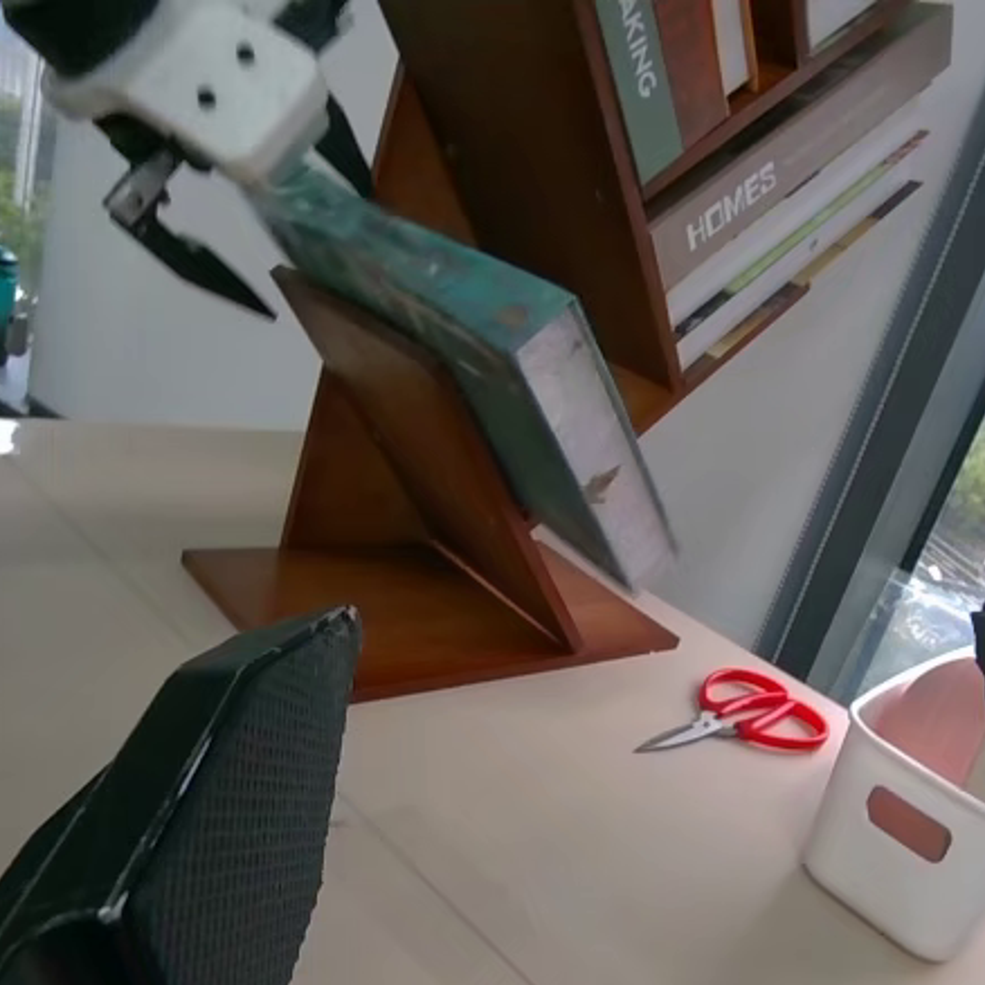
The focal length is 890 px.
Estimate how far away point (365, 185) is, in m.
0.407
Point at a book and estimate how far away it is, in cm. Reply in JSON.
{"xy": [513, 338], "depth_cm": 33.0}
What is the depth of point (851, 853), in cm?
41.6
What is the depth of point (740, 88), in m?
0.467
